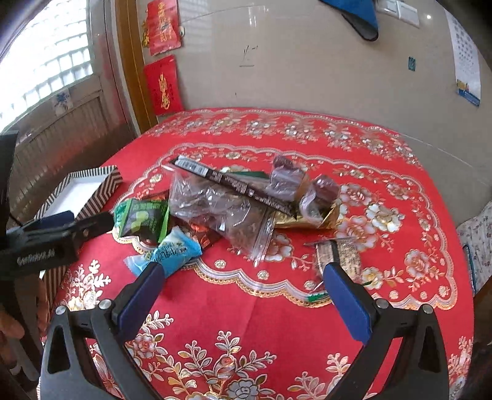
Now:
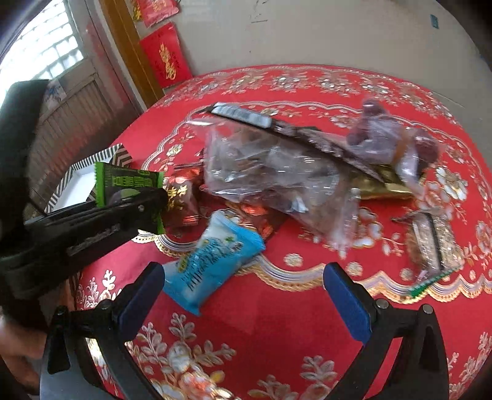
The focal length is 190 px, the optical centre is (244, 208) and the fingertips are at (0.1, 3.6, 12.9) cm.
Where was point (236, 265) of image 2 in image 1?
[182, 262]
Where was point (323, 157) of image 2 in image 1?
[241, 196]
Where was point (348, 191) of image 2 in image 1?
[265, 220]
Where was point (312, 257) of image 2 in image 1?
[234, 263]
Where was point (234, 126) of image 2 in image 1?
[187, 173]
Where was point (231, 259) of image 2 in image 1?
[178, 257]
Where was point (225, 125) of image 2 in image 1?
[182, 171]
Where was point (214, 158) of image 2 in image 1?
[175, 191]
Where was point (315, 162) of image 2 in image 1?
[235, 199]
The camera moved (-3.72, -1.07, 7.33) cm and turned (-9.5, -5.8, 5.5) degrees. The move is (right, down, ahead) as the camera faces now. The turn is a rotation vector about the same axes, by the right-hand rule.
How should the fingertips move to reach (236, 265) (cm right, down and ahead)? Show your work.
In image 1: (182, 262)
Lens distortion: too large to triangulate
Depth by eye ≈ 13.0 cm
Right of the camera = (x - centre x) × depth / focal length = (236 - 244) × 13.0 / 190 = -0.5 cm
Down from the camera = (y - centre y) × depth / focal length = (265 - 208) × 13.0 / 190 = 3.9 cm
From the fingertips = (right, down, depth) - fingertips = (-0.5, 3.9, 13.0) - (0.1, 3.6, 12.9) = (-0.6, 0.3, 0.1) cm
Between the fingers? yes
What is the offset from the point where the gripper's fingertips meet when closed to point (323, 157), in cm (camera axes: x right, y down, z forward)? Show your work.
In image 1: (241, 196)
Lens distortion: too large to triangulate
Depth by eye ≈ 10.9 cm
Right of the camera ≈ 5.0 cm
Down from the camera ≈ -3.2 cm
From the fingertips = (right, down, depth) - fingertips = (5.0, -3.2, 10.9) - (0.1, 3.6, 12.9) = (4.9, -6.8, -2.0) cm
Between the fingers? no
